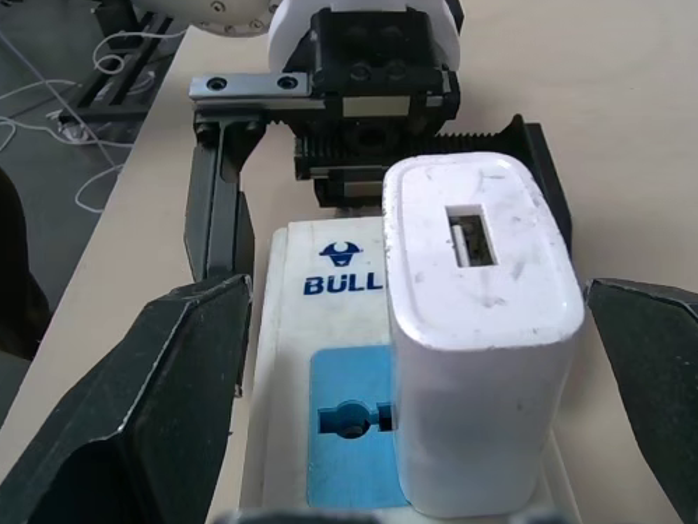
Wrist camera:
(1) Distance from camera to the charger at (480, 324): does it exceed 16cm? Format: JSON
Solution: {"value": false}
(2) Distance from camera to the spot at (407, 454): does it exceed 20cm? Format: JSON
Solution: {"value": false}
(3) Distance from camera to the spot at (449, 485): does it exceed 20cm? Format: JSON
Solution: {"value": false}
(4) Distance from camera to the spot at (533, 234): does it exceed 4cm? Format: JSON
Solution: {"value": true}
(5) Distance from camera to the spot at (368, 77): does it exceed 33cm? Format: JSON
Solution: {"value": false}
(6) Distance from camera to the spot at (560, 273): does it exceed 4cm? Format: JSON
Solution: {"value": true}
